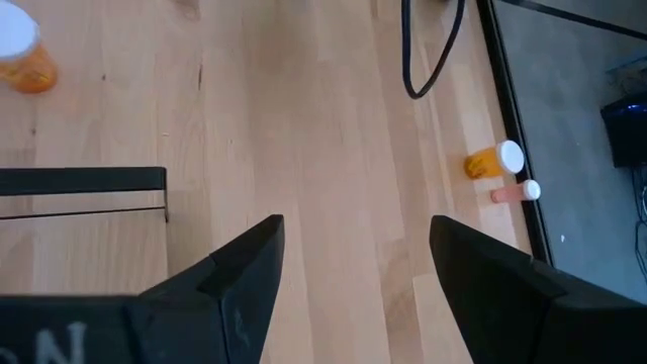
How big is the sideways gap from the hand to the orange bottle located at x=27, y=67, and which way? Maybe 9.7 in to the left.
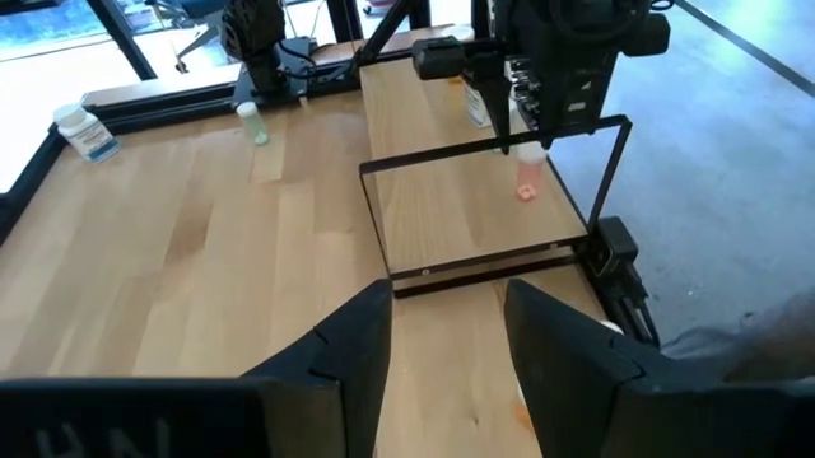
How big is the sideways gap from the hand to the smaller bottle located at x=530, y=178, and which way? Maybe 4.4 in to the right.
